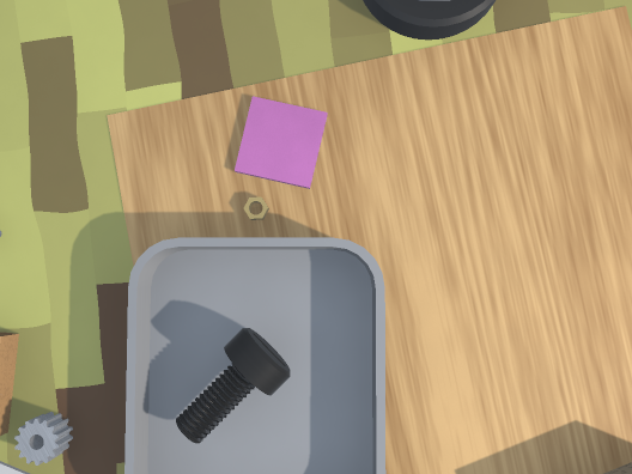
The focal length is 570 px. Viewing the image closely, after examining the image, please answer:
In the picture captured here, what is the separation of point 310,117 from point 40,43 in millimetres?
179

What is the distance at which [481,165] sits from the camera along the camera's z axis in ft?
1.14

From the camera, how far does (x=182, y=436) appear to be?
1.100ft

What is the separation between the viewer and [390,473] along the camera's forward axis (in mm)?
334

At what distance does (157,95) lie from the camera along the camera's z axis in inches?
14.05

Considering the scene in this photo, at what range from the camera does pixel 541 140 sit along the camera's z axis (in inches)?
13.74

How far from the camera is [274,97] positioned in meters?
0.35

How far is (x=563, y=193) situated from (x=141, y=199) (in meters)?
0.25

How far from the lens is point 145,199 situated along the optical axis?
35.1 cm

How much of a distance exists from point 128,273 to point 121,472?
0.393 feet

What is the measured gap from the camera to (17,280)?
0.35m

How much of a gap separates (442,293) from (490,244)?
0.133ft

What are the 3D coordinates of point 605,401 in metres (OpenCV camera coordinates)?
(0.167, 0.095, 0.336)

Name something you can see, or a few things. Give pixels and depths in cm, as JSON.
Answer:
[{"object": "tray", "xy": [263, 432], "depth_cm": 33.5}, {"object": "nut", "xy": [256, 216], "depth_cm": 34.2}, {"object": "gear", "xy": [43, 438], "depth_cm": 32.2}, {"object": "tile", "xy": [280, 143], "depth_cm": 34.7}, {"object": "bolt", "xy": [235, 383], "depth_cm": 31.1}]

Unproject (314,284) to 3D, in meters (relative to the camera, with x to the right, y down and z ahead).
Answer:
(-0.001, 0.028, 0.341)
